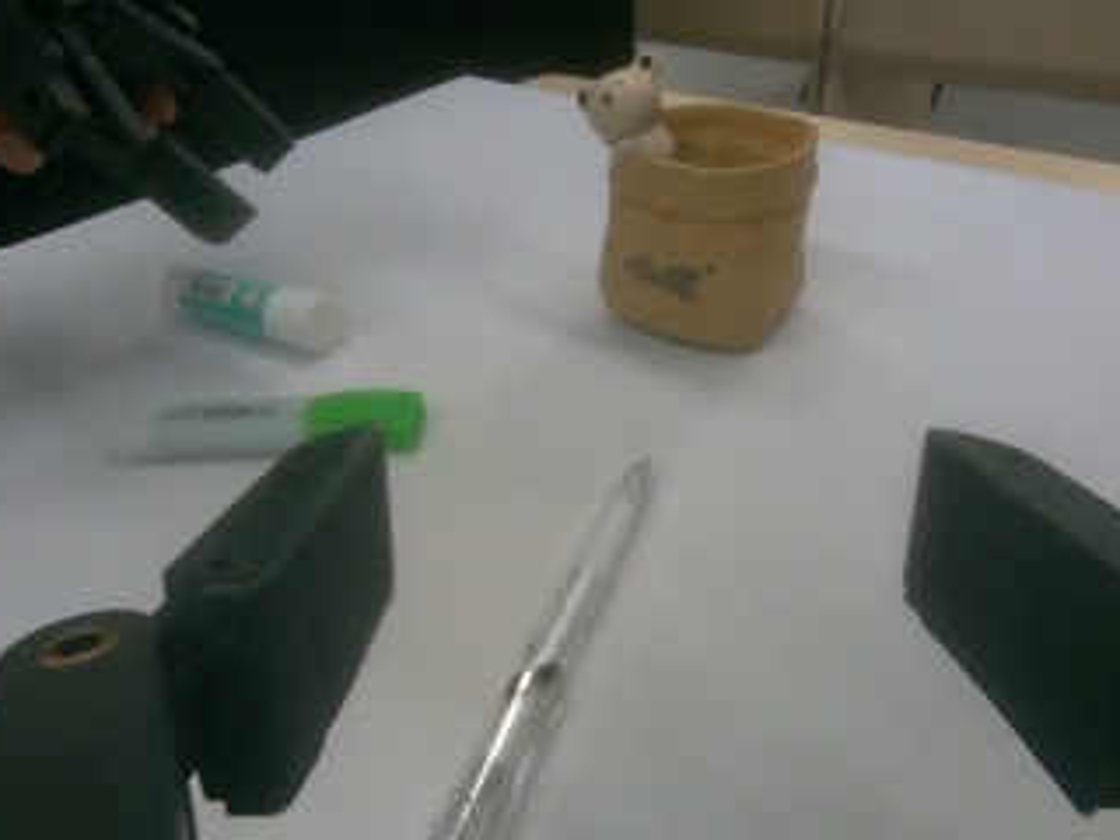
tan pouch-shaped holder position in the image = x=712, y=229
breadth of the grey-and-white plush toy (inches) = No grey-and-white plush toy visible
